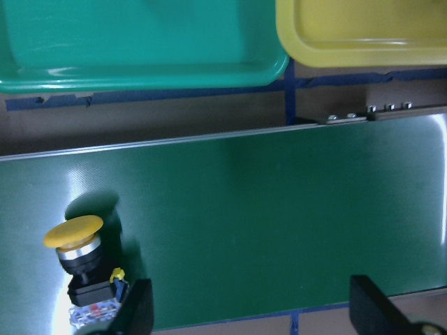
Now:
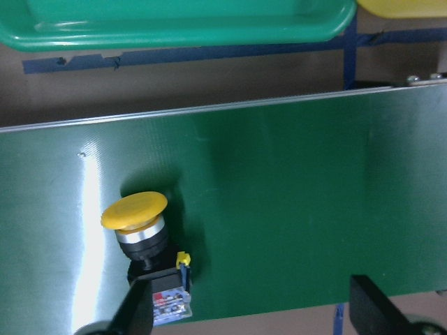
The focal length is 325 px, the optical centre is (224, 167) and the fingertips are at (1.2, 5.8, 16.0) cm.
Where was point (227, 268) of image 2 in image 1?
[161, 282]
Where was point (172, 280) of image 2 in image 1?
[105, 292]
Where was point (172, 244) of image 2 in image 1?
[109, 261]
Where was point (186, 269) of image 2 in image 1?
[124, 283]
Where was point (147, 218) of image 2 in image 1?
[81, 237]
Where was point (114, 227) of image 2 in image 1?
[52, 245]
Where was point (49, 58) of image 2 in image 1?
[29, 97]
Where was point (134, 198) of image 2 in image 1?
[74, 221]
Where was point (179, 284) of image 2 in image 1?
[112, 296]
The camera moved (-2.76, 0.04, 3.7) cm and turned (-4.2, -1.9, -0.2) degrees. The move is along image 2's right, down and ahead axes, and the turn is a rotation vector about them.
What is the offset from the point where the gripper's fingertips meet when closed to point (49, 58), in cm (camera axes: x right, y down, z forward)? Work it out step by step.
Match in image 1: (29, 97)
Lens distortion: small
Without the rotation = (29, 97) rotated by (4.2, 1.9, 0.2) degrees = (40, 73)
Disparity in y = 73 − 58 = 15 px
Pixels from centre = 73 − 167 = -94 px
Depth = (focal length × move down − pixels from centre × move ahead) / disparity = (325 × 0.04 − (-94) × 3.7) / 15 = (13 − (-347.8)) / 15 = 360.8 / 15 = 24.1 cm
Right of the camera = (x − centre x) × depth / focal length = (49 − 224) × 24.1 / 325 = -13.0 cm
Down from the camera = (y − centre y) × depth / focal length = (58 − 167) × 24.1 / 325 = -8.1 cm
From the fingertips = (right, down, depth) − fingertips = (-13.0, -8.1, 24.1) − (1.2, 5.8, 16.0) = (-14.2, -13.9, 8.1) cm
Between the fingers? no
